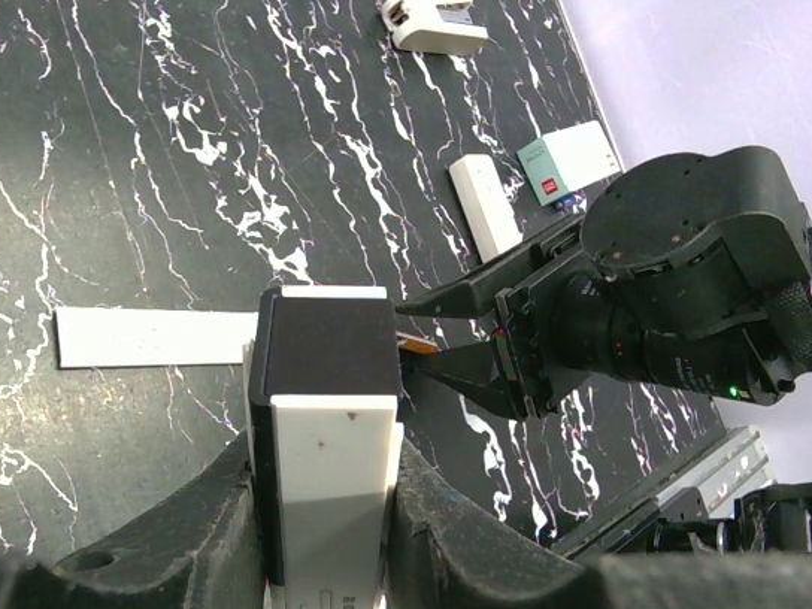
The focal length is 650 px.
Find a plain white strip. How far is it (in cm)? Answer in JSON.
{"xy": [108, 336], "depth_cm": 31.1}
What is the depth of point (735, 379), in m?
0.28
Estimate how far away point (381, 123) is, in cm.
48.5
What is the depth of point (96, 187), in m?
0.33
